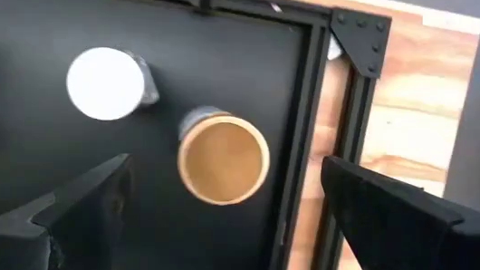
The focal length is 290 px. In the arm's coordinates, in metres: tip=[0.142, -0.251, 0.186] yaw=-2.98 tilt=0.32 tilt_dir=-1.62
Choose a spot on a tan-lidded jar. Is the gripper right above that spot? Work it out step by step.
Tan-lidded jar: pixel (222, 159)
Where the gripper would land: (208, 141)
Gap right in the image ≈ 0.009 m
Gap up in the image ≈ -0.012 m
Image right, in the arm's axes = (cos(yaw), sin(yaw)) = (cos(-2.98), sin(-2.98)) = (-0.987, -0.161)
Image up, in the arm's axes = (-sin(yaw), cos(yaw)) = (0.161, -0.987)
Move = gap right × image right + gap up × image up = 0.009 × (-0.987, -0.161) + (-0.012) × (0.161, -0.987) = (-0.011, 0.010) m
Goal = tip + move = (0.142, -0.251) + (-0.011, 0.010) = (0.131, -0.241) m
Length of the move = √((-0.011)² + 0.010²) = 0.015 m
Lined up (within 0.02 m)? 0.015 < 0.02, so yes
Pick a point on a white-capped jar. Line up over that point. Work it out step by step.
White-capped jar: pixel (106, 85)
Where the gripper would land: (208, 141)
Gap right in the image ≈ -0.065 m
Gap up in the image ≈ 0.036 m
Image right, in the arm's axes = (cos(yaw), sin(yaw)) = (cos(-2.98), sin(-2.98)) = (-0.987, -0.161)
Image up, in the arm's axes = (-sin(yaw), cos(yaw)) = (0.161, -0.987)
Move = gap right × image right + gap up × image up = -0.065 × (-0.987, -0.161) + 0.036 × (0.161, -0.987) = (0.070, -0.025) m
Goal = tip + move = (0.142, -0.251) + (0.070, -0.025) = (0.212, -0.276) m
Length of the move = √(0.070² + (-0.025)²) = 0.074 m
Lined up before moving (within 0.02 m)? 0.074 ≥ 0.02, so no
